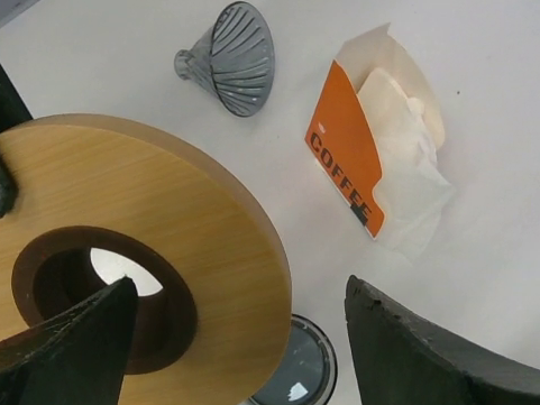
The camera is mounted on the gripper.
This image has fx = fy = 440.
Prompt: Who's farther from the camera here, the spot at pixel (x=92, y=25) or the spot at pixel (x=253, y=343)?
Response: The spot at pixel (x=92, y=25).

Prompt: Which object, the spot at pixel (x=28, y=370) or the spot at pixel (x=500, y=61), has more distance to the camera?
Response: The spot at pixel (x=500, y=61).

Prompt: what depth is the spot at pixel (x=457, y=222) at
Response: Approximately 44.4cm.

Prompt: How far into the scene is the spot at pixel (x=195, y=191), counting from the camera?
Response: Approximately 11.6cm.

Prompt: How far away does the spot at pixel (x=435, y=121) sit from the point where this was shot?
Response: Approximately 37.5cm.

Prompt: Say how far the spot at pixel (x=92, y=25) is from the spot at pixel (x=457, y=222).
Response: Approximately 47.2cm.

